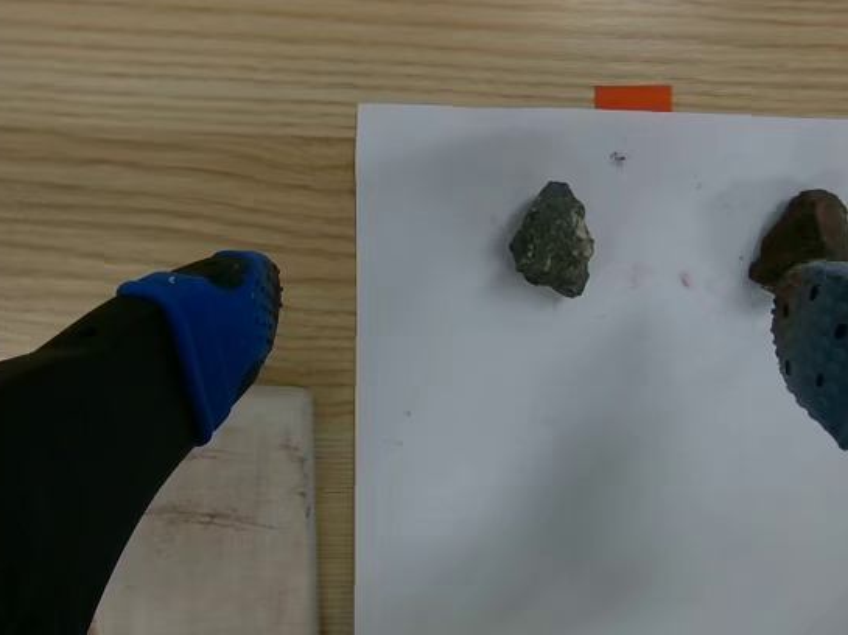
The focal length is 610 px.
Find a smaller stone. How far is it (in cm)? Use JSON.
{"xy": [551, 246], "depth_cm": 14.6}
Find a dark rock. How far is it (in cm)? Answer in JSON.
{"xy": [811, 231], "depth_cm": 15.1}
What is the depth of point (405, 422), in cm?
17.4
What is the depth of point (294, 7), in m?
0.153
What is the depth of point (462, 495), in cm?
17.9
